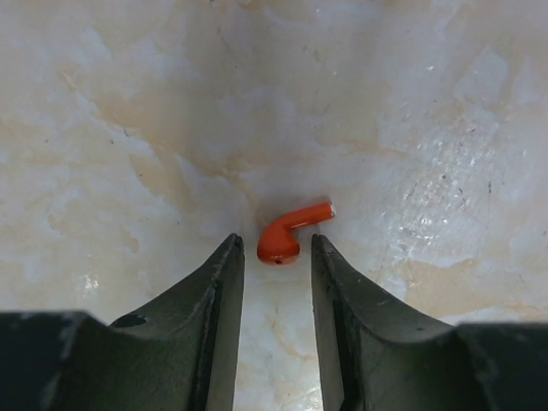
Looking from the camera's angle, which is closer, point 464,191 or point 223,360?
point 223,360

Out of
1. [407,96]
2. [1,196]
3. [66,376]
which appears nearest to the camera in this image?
[66,376]

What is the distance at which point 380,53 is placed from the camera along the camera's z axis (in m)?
0.123

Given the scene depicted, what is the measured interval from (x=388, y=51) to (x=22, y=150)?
132 mm

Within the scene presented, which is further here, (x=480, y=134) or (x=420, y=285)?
(x=420, y=285)

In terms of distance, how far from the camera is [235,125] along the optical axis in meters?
0.135

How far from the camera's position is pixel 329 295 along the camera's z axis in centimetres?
9.1

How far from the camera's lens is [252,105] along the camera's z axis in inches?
5.20

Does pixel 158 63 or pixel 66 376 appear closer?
pixel 66 376

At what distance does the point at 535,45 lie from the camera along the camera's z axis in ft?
0.391

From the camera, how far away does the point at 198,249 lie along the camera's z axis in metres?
0.155

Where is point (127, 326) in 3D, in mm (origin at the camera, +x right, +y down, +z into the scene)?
(-26, 21, 70)

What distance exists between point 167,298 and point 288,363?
0.336ft

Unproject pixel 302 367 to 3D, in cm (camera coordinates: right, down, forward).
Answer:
(1.2, 7.0, 17.6)

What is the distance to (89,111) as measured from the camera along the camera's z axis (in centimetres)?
13.7

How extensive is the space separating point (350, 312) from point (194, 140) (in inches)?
3.33

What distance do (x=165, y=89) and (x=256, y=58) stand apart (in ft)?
0.106

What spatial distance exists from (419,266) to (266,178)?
67 millimetres

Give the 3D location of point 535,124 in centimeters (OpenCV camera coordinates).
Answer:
(8.5, -2.6, 12.9)

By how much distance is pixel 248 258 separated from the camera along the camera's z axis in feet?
0.510

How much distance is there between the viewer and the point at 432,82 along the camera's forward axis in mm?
126

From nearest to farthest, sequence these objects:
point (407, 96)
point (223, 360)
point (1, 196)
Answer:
point (223, 360) → point (407, 96) → point (1, 196)

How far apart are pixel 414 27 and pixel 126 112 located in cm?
9.7
